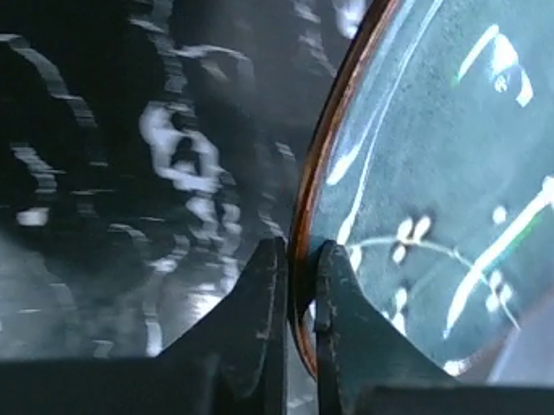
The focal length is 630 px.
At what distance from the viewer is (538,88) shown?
0.189m

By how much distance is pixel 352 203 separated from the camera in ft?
0.515

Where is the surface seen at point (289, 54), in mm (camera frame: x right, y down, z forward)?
(6, -69, 283)

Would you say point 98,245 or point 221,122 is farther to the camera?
point 221,122

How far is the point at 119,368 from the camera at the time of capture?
0.043 metres

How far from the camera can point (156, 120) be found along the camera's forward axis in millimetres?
231

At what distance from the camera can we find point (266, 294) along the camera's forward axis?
10.7cm

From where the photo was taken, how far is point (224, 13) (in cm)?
24.9

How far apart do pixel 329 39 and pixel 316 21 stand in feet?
0.044

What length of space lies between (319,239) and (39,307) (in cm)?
10.9

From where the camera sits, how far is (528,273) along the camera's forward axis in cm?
23.7

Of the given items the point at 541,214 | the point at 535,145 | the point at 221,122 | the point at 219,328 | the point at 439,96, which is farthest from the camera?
the point at 221,122

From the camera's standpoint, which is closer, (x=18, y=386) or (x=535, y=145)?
(x=18, y=386)

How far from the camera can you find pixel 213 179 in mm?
257

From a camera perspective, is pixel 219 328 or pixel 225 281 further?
pixel 225 281

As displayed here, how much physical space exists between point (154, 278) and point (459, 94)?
13.2 centimetres

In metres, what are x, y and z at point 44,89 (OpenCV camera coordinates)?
(-0.071, -0.036, 0.197)

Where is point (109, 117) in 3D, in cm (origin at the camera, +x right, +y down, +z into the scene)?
(-5.7, -3.1, 21.6)

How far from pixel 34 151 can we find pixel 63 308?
0.053m

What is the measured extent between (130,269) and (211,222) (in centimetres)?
4.1

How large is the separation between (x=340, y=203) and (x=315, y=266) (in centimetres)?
2.0

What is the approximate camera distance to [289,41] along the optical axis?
0.282 meters

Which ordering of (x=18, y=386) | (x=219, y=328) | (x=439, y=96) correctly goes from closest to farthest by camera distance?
1. (x=18, y=386)
2. (x=219, y=328)
3. (x=439, y=96)
